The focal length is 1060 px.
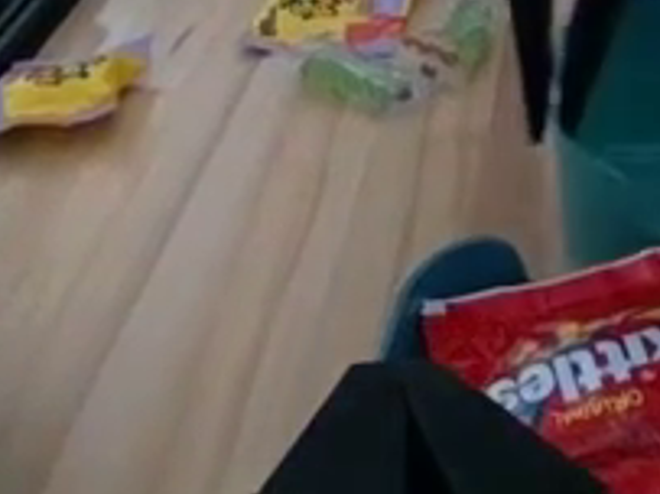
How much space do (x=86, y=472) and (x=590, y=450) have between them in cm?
16.3

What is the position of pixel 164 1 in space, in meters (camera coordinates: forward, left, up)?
(0.568, 0.091, 0.134)

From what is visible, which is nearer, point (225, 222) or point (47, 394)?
point (47, 394)

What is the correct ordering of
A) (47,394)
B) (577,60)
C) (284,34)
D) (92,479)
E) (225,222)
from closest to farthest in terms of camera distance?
(577,60)
(92,479)
(47,394)
(225,222)
(284,34)

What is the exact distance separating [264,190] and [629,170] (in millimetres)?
138

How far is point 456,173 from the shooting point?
40.4cm

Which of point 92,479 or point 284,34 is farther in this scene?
point 284,34

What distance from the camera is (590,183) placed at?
300mm

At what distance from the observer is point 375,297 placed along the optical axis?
1.176 feet

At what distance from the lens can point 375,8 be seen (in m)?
0.504

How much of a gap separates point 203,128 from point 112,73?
0.182 feet

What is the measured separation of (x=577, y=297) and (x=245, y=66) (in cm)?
27.5

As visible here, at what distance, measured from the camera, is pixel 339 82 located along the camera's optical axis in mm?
465

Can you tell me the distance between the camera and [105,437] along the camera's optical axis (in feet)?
1.086

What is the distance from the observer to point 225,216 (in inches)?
16.08

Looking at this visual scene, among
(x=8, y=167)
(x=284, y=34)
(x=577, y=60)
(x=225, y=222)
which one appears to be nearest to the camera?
(x=577, y=60)

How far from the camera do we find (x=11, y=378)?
0.359 metres

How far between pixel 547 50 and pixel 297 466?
0.239m

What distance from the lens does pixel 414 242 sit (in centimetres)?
37.8

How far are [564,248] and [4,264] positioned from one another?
217 mm

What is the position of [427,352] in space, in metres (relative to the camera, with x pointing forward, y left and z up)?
(0.265, -0.024, -0.026)

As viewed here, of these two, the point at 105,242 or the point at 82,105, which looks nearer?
the point at 105,242

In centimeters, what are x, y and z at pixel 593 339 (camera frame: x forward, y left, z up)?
(24.4, -6.0, -2.1)
